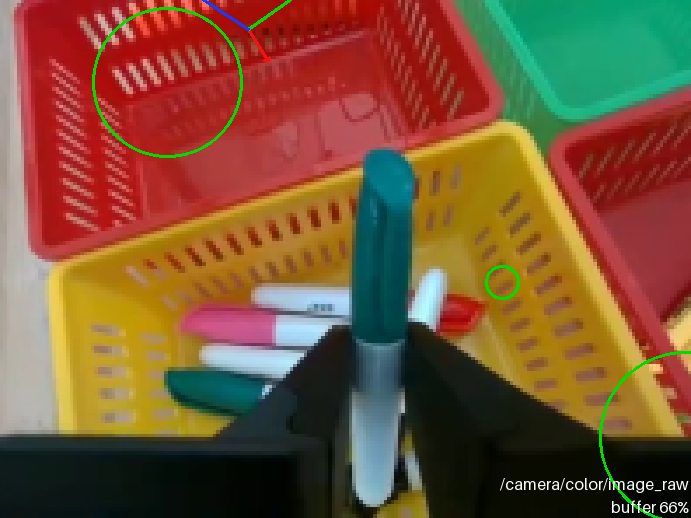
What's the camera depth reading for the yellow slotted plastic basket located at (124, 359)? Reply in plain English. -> The yellow slotted plastic basket located at (124, 359) sits about 15.5 centimetres away.
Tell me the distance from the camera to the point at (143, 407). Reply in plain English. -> Around 15.6 centimetres.
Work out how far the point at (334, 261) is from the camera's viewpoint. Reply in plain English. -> Close to 18.6 centimetres.
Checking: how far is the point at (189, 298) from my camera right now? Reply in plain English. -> Looks like 17.7 centimetres.
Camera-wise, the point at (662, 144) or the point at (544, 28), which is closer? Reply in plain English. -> Going with the point at (662, 144).
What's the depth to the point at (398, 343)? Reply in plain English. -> It's roughly 9.8 centimetres from the lens.
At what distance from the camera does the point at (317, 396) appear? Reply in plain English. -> Approximately 6.9 centimetres.
